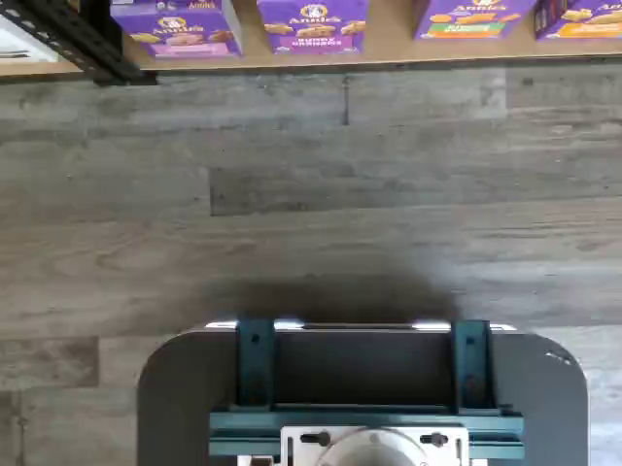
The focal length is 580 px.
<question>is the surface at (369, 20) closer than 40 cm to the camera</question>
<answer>no</answer>
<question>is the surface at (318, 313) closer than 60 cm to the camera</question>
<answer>no</answer>
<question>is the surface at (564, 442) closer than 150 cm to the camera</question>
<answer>yes</answer>
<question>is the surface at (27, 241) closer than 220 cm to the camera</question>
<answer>yes</answer>
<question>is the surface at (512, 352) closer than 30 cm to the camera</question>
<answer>no</answer>
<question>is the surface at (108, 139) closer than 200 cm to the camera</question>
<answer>yes</answer>
